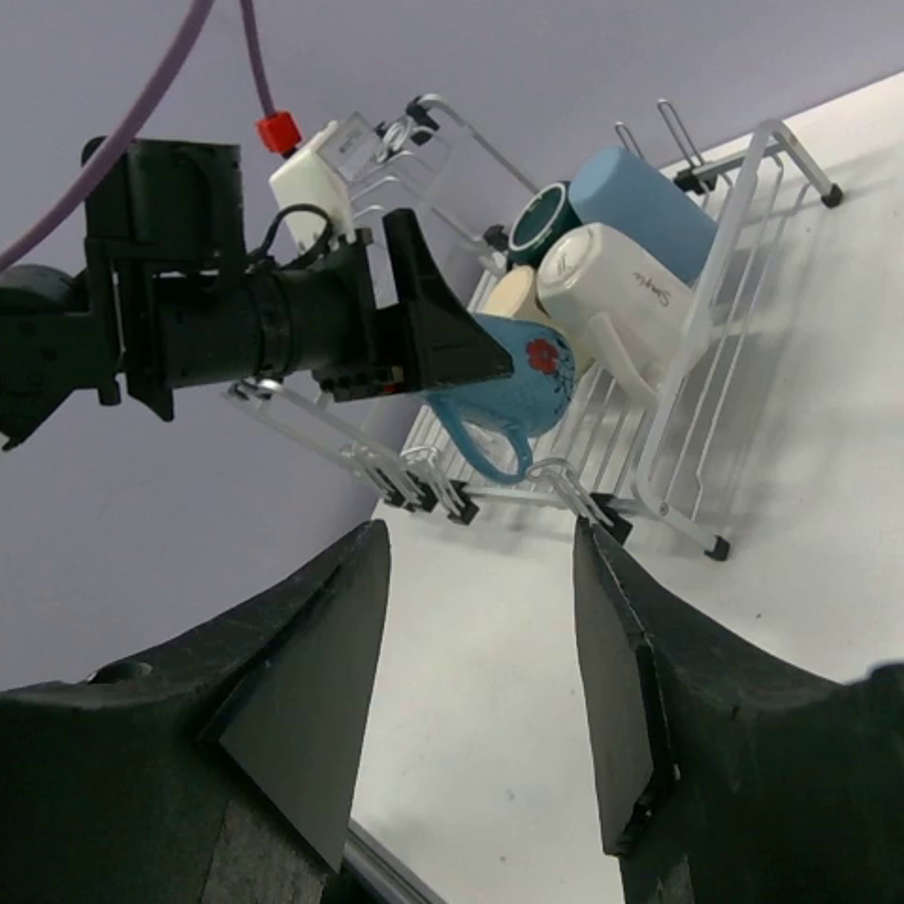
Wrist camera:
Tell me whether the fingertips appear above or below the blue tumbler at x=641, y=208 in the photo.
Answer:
Below.
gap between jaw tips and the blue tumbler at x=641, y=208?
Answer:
446 mm.
